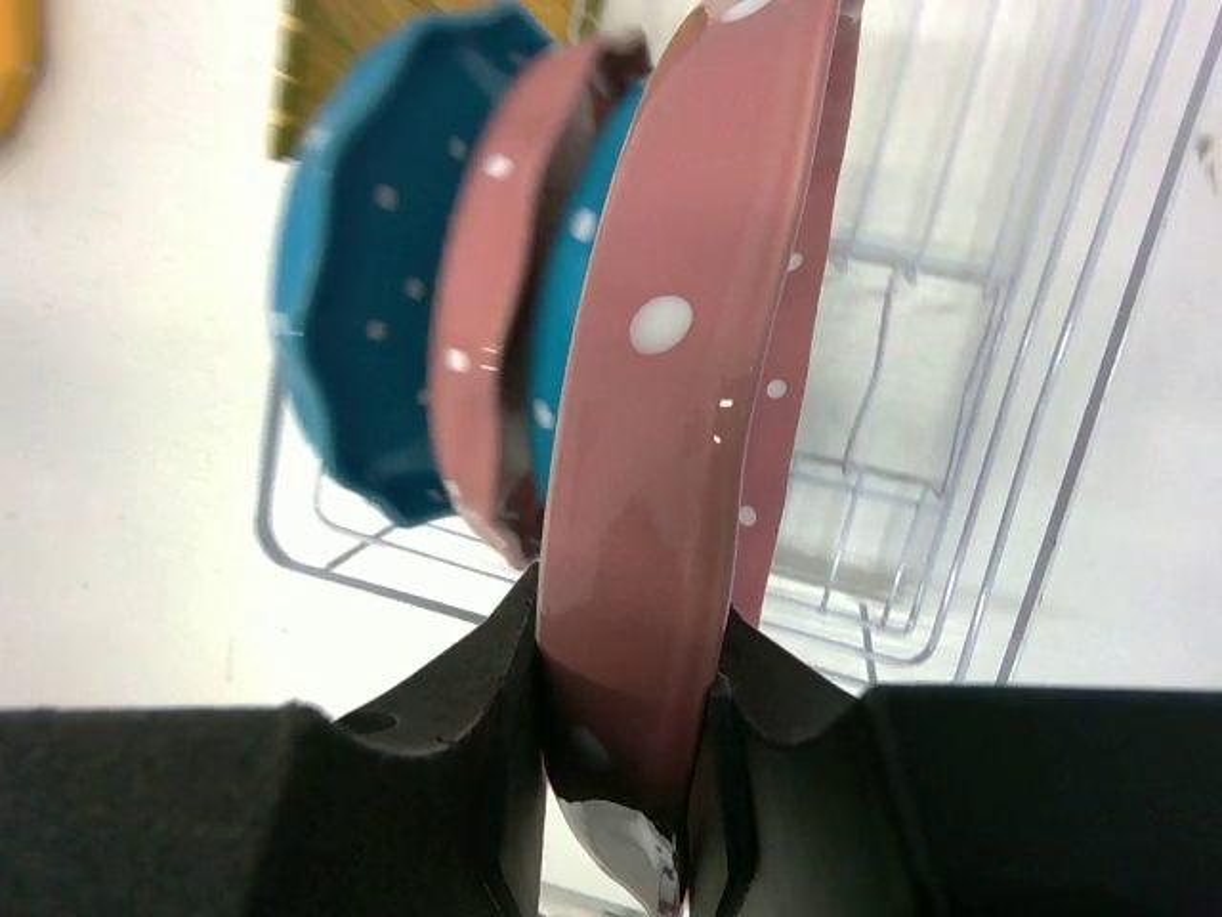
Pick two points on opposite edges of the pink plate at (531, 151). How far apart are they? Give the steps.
Actual span ≈ 14.2 cm
Edges: (464, 517), (572, 47)
Span in the image = √((572 − 464)² + (517 − 47)²) = 482 px
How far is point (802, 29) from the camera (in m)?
0.09
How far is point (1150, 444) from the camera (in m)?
0.35
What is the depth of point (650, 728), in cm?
9.1
